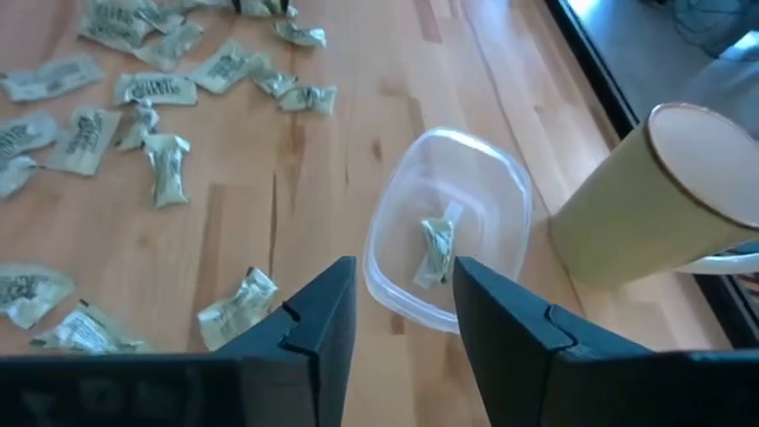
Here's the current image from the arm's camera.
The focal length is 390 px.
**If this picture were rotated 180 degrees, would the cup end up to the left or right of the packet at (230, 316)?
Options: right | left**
left

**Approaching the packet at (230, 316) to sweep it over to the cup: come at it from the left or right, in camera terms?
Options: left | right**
left

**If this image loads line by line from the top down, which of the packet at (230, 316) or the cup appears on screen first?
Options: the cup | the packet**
the cup

